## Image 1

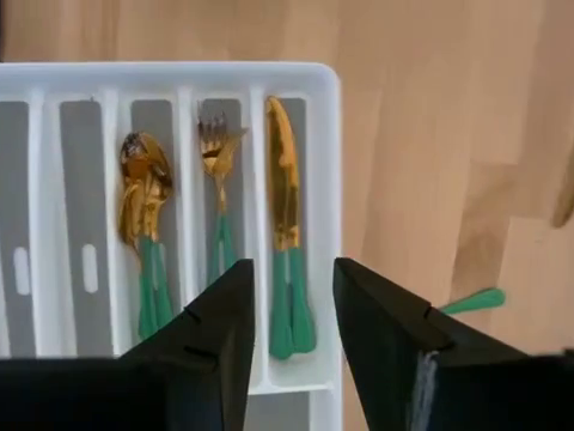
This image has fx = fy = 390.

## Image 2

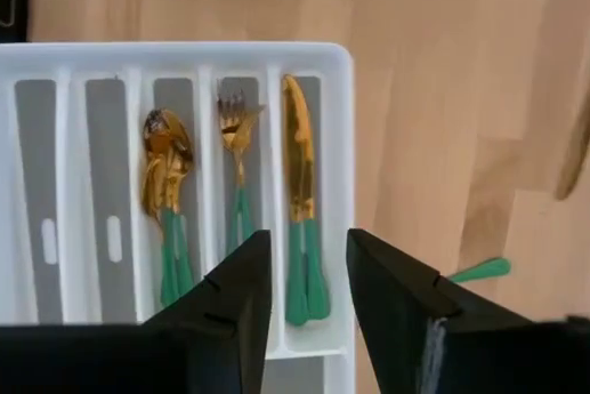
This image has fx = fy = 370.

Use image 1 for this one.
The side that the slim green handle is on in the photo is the right.
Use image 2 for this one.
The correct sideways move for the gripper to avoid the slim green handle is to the left.
